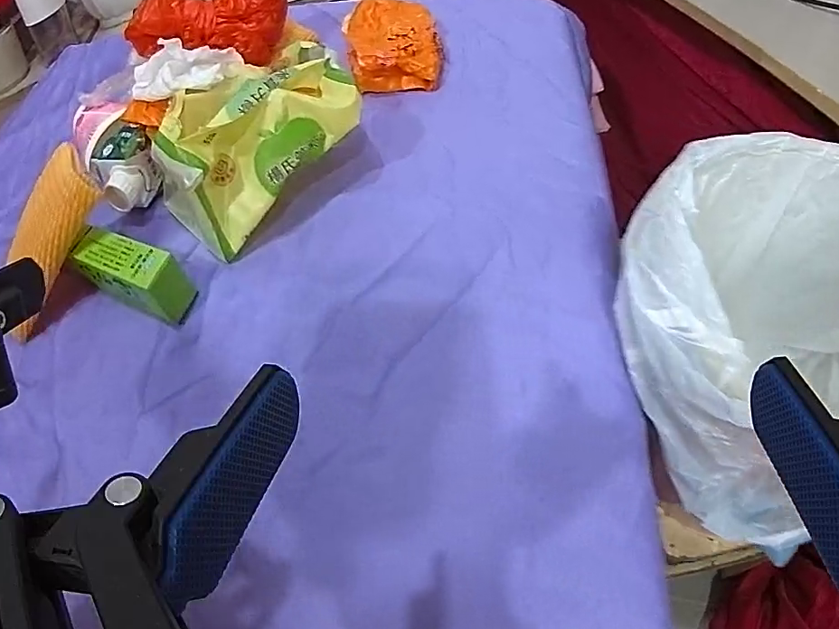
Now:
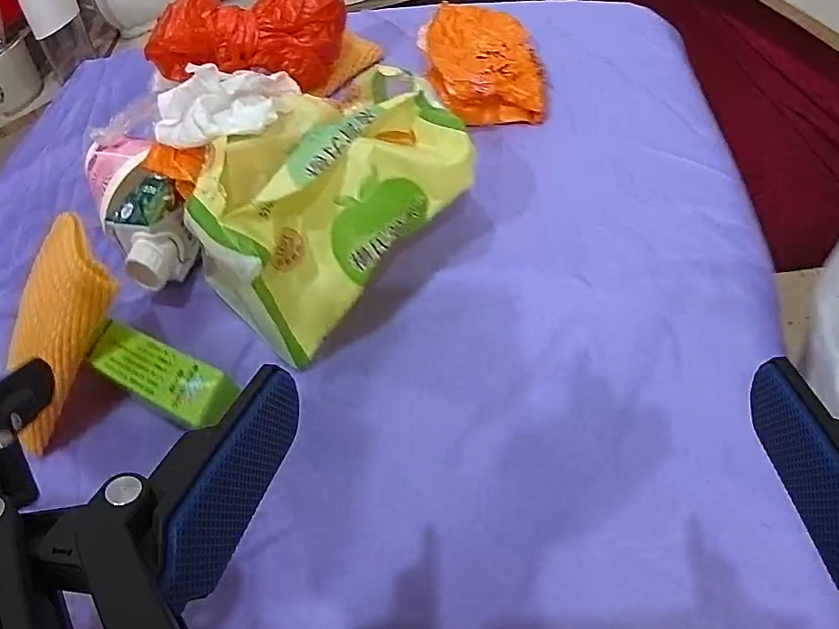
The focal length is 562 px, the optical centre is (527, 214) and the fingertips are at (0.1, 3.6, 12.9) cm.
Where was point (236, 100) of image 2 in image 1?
[194, 66]
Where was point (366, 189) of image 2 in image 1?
[280, 124]
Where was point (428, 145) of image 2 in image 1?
[329, 96]
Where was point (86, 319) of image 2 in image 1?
[71, 220]
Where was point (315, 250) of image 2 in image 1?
[242, 171]
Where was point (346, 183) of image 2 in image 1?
[266, 120]
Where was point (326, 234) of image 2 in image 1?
[251, 159]
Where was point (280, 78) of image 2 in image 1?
[229, 52]
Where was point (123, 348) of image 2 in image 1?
[98, 243]
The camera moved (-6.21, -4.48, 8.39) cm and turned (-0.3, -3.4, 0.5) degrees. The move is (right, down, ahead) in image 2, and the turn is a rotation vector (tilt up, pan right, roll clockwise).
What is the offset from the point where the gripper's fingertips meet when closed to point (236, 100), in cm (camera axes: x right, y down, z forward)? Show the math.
Match in image 1: (194, 66)
Lens distortion: too large to triangulate
Depth ≈ 27.0 cm
Right of the camera ≈ -15.7 cm
Down from the camera ≈ -6.1 cm
From the fingertips = (right, down, depth) − fingertips = (-15.7, -6.1, 27.0) − (0.1, 3.6, 12.9) = (-15.8, -9.7, 14.1) cm
Between the fingers? no
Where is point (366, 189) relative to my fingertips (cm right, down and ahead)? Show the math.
Match in image 1: (280, 124)
Lens distortion: too large to triangulate
Depth ≈ 24.7 cm
Right of the camera ≈ -7.3 cm
Down from the camera ≈ -1.1 cm
From the fingertips = (right, down, depth) − fingertips = (-7.3, -1.1, 24.7) − (0.1, 3.6, 12.9) = (-7.4, -4.7, 11.8) cm
Between the fingers? no
